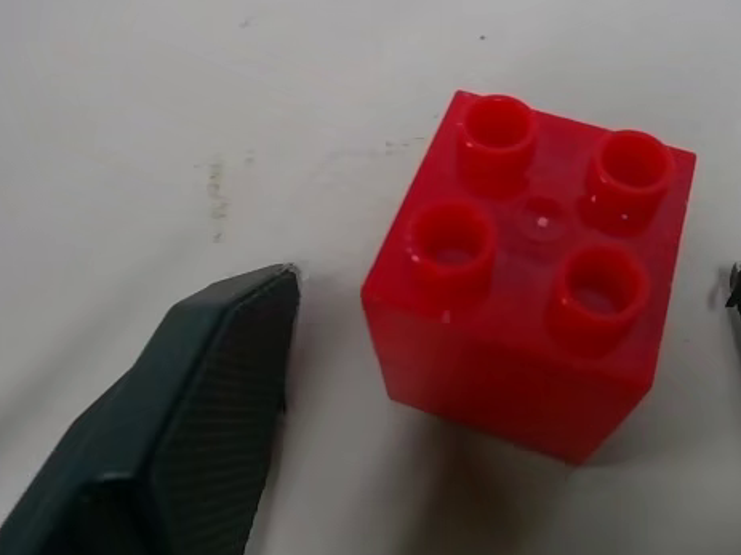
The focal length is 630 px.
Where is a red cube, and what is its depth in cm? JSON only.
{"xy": [517, 285], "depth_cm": 7.1}
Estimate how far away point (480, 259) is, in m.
0.07
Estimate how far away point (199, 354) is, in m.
0.07
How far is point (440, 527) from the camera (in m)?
0.08
